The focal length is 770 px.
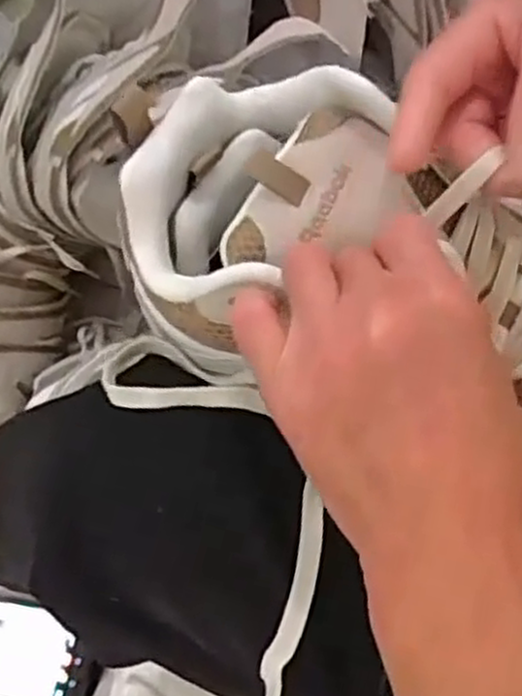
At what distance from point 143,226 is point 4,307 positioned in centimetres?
35.9

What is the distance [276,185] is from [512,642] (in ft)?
0.578

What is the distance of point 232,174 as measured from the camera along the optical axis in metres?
0.338

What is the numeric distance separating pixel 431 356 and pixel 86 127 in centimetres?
39.7

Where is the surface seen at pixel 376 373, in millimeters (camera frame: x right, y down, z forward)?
(33, 7, 216)

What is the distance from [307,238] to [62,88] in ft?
1.274

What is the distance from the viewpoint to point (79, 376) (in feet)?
2.024

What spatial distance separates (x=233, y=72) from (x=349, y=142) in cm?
23.6

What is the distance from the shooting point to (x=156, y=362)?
33.5 cm

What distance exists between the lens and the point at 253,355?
0.242 meters

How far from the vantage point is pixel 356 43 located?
54.1 cm

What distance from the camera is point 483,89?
27.4cm

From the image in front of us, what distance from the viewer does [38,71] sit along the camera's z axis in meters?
0.554

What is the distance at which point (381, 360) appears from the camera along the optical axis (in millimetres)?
215

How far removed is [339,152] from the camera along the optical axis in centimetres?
29.4

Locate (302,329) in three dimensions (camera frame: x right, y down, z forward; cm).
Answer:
(1.3, -0.6, 23.2)

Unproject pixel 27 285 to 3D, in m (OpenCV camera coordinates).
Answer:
(-0.186, -0.052, 0.647)
